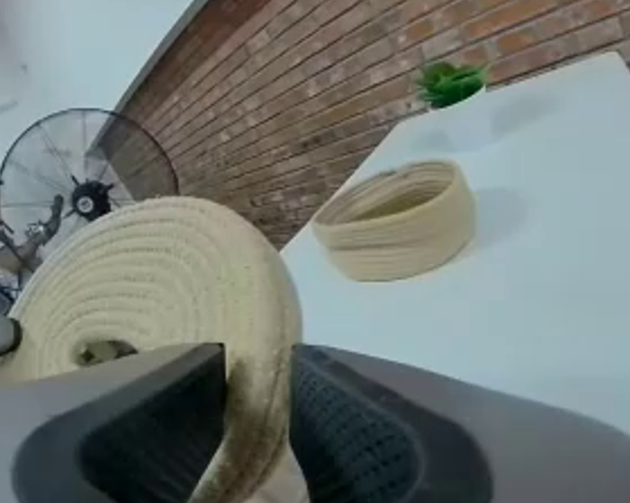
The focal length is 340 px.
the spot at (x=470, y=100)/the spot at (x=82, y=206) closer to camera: The spot at (x=470, y=100).
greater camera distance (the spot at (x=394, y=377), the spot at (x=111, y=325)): The spot at (x=111, y=325).
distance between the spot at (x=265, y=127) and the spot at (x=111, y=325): 127.6 cm.
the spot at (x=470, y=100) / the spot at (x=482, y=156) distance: 9.9 cm.
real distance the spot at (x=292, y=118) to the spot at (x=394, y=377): 123.6 cm.
